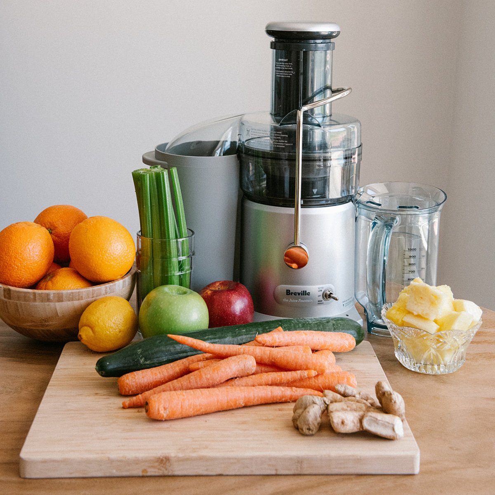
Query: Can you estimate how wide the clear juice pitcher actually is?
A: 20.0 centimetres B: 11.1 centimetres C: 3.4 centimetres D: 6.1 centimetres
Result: B
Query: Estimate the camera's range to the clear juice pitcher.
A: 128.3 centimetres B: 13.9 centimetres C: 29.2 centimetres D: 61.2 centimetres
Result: A
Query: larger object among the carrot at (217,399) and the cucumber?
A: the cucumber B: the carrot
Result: A
